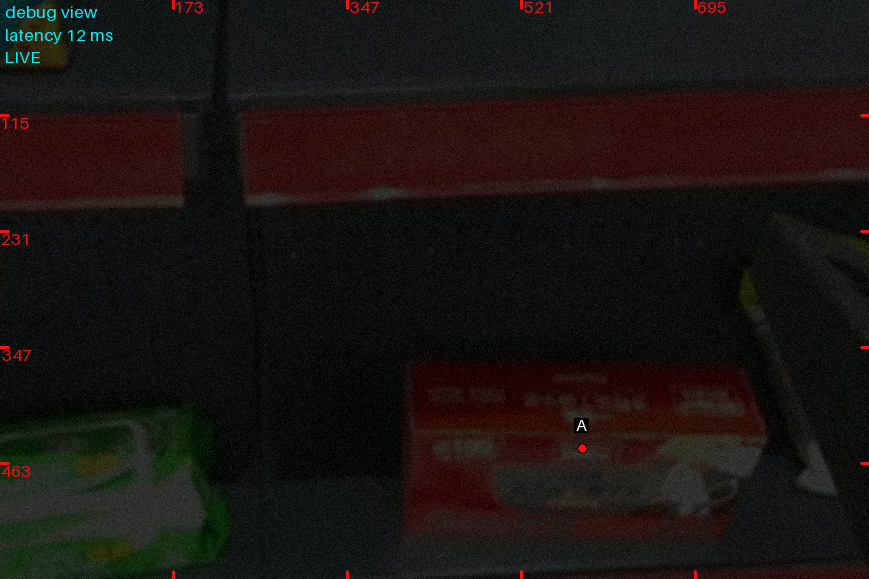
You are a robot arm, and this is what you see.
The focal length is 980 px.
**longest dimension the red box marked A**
around 24.0 centimeters

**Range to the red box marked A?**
around 65.9 centimeters

